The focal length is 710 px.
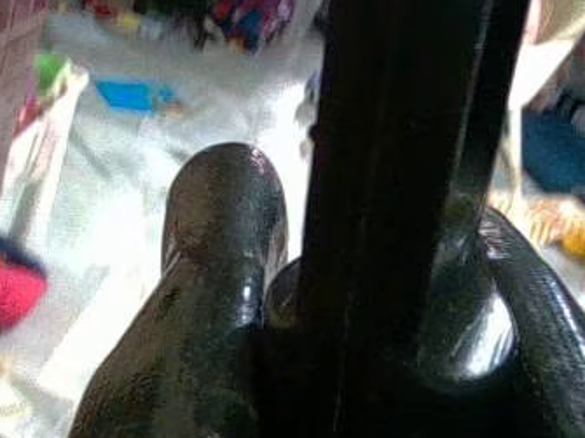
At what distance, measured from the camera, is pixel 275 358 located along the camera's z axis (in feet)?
0.21

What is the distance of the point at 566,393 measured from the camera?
57 mm

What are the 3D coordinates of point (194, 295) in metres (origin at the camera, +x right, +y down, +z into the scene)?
(-0.010, 0.008, 0.072)

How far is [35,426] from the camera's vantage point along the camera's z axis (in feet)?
3.51

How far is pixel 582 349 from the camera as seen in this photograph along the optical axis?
0.06 meters

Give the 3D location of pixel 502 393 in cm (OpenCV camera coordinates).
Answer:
(1.7, 1.4, 5.9)

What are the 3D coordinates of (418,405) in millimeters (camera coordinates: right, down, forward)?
(10, 15, 58)

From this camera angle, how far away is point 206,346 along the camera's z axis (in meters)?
0.07

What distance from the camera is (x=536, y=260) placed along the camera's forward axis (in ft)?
0.24

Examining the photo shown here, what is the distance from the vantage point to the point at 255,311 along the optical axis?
0.07m

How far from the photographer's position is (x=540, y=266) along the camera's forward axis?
0.07 m

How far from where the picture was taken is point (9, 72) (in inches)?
25.62
